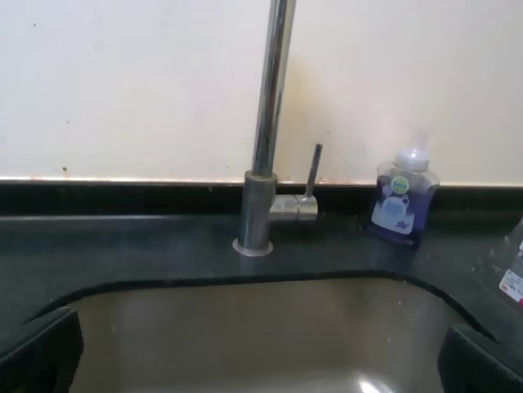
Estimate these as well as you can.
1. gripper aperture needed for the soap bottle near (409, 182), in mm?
74
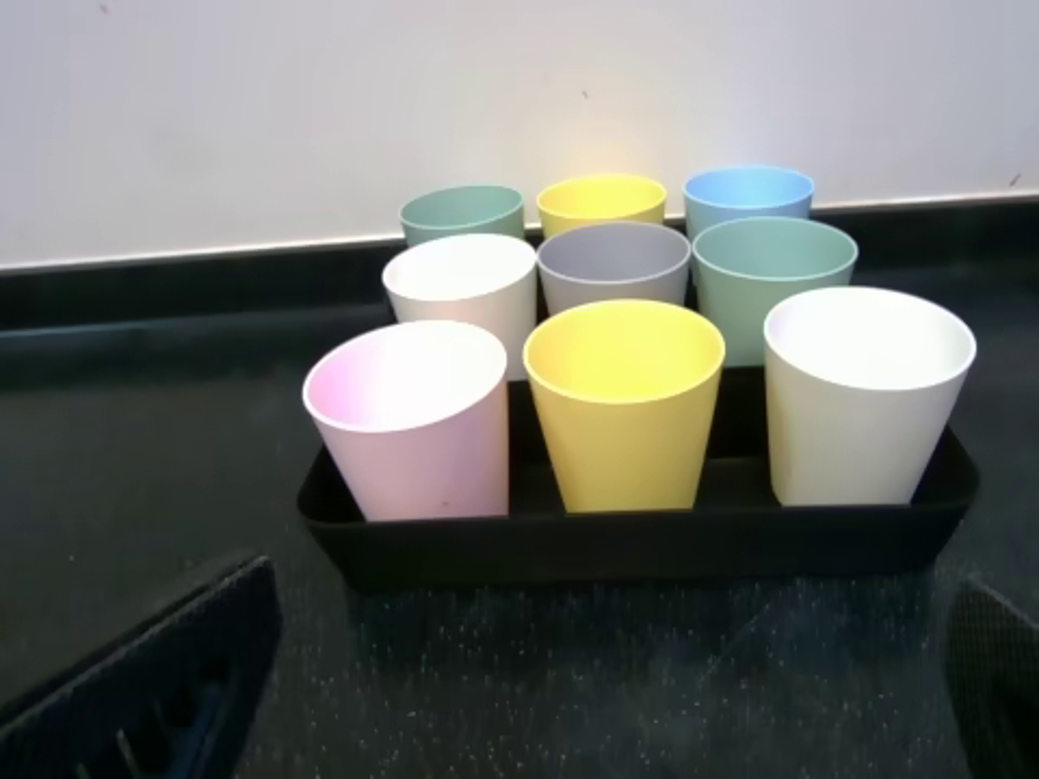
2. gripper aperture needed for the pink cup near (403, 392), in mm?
66
